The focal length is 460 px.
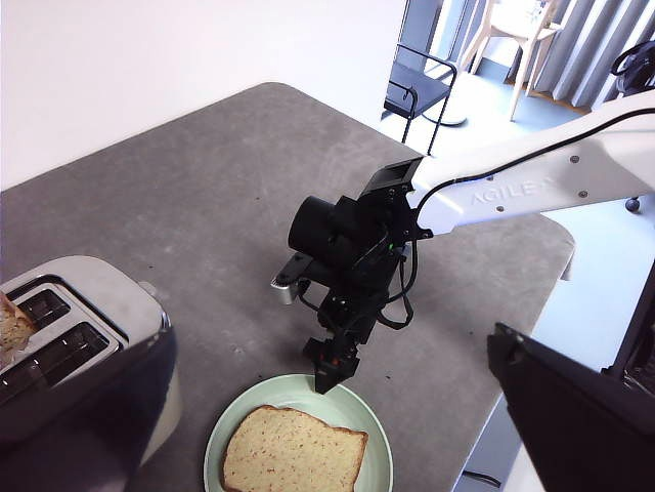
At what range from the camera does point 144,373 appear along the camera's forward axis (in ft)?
0.338

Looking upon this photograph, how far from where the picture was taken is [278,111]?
42.39 inches

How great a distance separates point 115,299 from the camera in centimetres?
42.6

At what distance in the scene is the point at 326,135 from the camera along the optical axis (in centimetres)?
103.2

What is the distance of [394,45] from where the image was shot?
166.4cm

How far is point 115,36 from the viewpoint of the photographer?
0.779m

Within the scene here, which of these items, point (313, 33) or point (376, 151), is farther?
point (313, 33)

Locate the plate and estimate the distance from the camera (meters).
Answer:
(379, 451), 0.539 meters

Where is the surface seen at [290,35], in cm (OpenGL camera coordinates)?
(-11.2, 52.4, -115.8)

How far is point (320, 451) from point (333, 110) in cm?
81.8

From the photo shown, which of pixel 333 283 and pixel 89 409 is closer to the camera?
pixel 89 409

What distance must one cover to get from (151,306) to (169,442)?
7.46 inches

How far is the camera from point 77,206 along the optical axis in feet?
2.477

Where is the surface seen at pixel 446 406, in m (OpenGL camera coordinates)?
(0.143, -0.206, -0.600)

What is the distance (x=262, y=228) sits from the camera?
787 mm

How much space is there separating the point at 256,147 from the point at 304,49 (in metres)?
0.431

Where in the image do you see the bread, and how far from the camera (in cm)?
[292,451], 51.5 cm

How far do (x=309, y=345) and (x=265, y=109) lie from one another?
2.242 ft

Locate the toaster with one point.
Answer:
[72,318]

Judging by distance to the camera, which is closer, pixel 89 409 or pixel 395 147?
pixel 89 409
